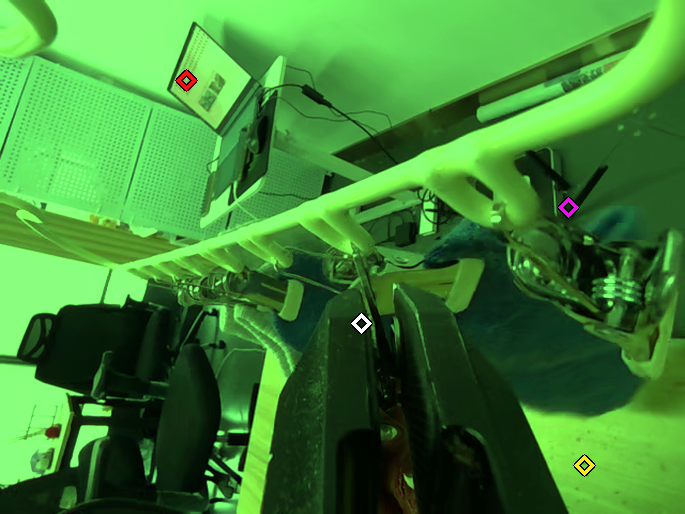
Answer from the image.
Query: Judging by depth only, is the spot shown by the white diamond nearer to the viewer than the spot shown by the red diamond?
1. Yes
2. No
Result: 1
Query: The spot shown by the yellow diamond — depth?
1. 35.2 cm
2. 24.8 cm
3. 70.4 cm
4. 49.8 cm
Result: 2
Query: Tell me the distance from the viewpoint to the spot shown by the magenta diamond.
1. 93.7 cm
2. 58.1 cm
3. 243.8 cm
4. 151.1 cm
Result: 1
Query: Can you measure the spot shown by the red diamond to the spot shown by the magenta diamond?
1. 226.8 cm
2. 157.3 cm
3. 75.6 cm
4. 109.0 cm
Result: 4
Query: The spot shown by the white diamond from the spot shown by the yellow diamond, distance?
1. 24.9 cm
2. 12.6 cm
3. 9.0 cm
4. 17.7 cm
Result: 1
